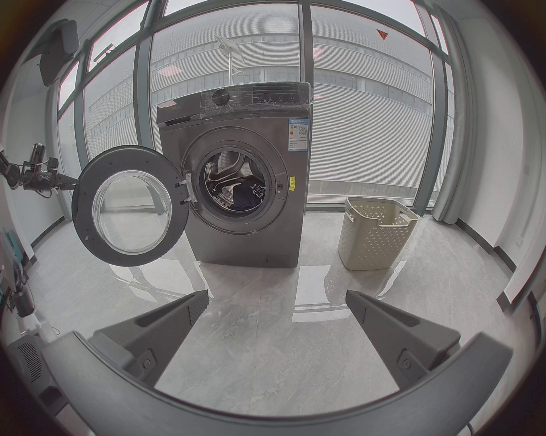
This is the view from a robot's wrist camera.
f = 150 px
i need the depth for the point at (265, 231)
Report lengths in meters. 0.656
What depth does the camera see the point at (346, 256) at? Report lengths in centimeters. 75.6
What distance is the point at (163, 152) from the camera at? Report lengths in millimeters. 493
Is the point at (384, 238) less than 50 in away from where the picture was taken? yes
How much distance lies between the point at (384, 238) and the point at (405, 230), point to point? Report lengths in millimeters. 125
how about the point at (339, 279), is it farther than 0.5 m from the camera yes
